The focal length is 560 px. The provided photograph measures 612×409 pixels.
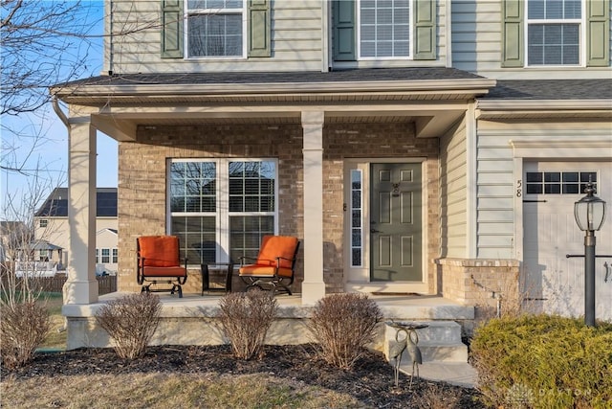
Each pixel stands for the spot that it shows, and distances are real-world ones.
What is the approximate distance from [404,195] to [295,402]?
450 cm

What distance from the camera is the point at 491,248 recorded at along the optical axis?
663cm

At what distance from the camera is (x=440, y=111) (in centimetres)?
673

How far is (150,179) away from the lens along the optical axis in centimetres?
826

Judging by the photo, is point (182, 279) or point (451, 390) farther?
point (182, 279)

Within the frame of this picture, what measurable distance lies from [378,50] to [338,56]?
0.56 meters

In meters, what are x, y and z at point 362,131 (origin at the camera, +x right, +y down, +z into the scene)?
(0.84, -1.07, 8.16)

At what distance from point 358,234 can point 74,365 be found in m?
4.29

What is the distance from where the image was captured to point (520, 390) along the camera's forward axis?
381cm

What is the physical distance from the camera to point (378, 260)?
26.9 feet

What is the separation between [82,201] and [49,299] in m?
1.18

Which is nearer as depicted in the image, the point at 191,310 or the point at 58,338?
the point at 191,310

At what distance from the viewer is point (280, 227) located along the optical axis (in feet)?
26.9

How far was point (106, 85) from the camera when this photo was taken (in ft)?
21.3

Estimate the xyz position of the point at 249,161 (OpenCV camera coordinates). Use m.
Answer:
(-0.85, -0.64, 8.32)

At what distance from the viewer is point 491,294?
652cm

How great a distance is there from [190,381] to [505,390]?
2.53m

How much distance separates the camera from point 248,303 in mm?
5684

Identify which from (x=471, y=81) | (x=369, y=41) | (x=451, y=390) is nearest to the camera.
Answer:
(x=451, y=390)

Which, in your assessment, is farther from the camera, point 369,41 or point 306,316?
point 369,41

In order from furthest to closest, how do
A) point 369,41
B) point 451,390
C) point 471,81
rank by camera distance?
point 369,41 > point 471,81 > point 451,390

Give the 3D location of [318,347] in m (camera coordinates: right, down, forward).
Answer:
(0.14, 1.51, 5.89)

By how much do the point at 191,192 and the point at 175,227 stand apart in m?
0.58
